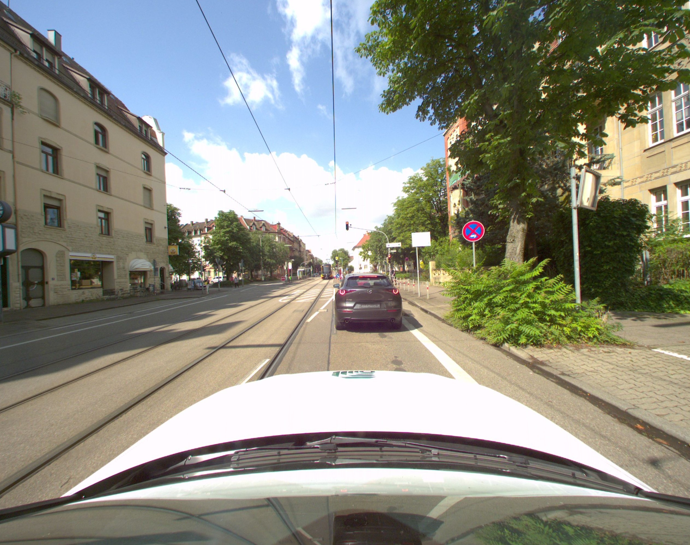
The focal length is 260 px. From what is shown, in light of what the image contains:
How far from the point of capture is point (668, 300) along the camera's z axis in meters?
6.91

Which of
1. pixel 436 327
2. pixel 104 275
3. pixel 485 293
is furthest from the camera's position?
pixel 104 275

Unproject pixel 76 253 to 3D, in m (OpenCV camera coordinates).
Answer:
(-18.93, -1.32, 19.11)

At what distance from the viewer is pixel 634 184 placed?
38.5 ft

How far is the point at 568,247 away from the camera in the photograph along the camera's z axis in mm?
7855

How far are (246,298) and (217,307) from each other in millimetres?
4251

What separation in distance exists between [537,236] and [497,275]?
987 centimetres

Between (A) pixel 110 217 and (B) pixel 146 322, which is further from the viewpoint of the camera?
(A) pixel 110 217

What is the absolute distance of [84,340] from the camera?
297 inches

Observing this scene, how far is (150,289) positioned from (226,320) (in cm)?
1631

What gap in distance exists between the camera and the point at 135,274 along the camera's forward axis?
29009mm

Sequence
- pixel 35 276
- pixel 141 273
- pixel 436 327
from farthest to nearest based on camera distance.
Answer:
pixel 141 273, pixel 35 276, pixel 436 327

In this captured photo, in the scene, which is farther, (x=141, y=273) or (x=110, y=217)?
(x=141, y=273)

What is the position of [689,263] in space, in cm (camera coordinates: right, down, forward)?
(1238, -32, 923)

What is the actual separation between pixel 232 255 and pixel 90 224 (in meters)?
28.4

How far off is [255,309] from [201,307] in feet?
17.3

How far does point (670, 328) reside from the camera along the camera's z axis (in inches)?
206

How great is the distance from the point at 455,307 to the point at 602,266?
459cm

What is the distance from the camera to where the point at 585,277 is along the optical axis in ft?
25.4

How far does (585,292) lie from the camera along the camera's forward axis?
787 cm

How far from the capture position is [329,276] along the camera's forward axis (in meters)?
57.9

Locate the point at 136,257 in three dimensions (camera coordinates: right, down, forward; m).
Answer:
(-19.21, -1.42, 24.81)

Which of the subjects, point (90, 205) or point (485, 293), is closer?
point (485, 293)
